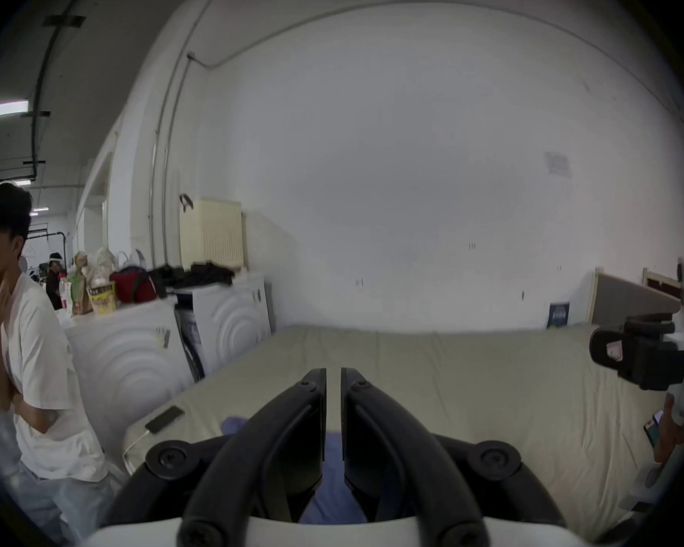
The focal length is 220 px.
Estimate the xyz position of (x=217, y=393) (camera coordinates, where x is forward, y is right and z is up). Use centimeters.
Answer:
(54.2, -38.4, -37.7)

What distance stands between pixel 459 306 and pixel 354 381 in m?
0.892

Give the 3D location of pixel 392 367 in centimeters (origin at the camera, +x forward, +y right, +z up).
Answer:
(67.5, 17.1, -31.2)

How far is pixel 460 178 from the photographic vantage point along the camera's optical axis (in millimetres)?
752

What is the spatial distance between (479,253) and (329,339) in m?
0.718

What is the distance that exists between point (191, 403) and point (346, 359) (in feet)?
1.789

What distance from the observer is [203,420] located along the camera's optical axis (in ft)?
1.407

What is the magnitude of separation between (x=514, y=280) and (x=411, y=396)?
25.17 inches

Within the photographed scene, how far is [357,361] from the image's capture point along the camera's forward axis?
2.381 feet

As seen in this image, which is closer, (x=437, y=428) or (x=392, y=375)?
(x=437, y=428)

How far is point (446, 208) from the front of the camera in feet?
2.608

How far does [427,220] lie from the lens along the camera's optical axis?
32.66 inches

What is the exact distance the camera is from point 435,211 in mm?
813

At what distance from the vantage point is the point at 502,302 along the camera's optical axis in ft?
2.502

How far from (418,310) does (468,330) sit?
0.811ft

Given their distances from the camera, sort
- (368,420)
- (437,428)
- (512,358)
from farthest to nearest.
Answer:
(512,358)
(437,428)
(368,420)

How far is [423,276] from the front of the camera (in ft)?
2.839

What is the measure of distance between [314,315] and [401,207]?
2.146ft

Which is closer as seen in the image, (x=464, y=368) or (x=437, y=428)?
(x=437, y=428)

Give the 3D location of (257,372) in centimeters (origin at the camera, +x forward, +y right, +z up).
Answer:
(66.9, -28.8, -34.1)

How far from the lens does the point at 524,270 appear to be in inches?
27.84

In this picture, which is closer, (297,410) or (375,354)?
(297,410)

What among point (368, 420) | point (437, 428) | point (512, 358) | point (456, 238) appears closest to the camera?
point (368, 420)
